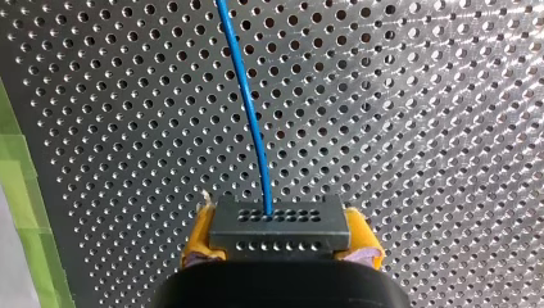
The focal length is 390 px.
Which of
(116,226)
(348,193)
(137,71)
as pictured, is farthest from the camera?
(116,226)

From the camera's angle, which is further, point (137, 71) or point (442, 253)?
point (442, 253)

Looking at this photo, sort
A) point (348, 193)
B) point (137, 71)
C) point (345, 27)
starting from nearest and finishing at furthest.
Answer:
point (345, 27), point (137, 71), point (348, 193)

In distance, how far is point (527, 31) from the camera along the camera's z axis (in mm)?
320

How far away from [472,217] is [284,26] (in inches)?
10.40

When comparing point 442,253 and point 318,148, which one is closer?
point 318,148

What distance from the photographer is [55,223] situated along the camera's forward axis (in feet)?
1.384

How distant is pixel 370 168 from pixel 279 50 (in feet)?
0.467

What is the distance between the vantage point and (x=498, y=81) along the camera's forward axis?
33.8 centimetres

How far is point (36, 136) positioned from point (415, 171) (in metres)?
0.372

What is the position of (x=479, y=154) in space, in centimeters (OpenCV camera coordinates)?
(19.3, -1.0, 36.5)

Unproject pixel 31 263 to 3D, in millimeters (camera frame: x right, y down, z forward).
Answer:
(-279, 114, 446)

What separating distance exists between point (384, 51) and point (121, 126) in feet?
0.828

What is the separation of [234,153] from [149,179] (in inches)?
3.66

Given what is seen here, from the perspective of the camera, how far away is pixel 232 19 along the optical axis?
0.329 m

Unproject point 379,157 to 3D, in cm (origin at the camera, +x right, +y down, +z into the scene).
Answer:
(10.2, -0.7, 37.3)

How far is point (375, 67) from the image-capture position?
13.33 inches

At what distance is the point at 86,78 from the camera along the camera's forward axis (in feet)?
1.171

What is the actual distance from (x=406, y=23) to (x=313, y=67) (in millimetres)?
83

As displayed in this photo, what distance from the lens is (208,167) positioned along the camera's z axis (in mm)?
385

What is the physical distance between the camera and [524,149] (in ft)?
1.182

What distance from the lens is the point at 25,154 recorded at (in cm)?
39.1
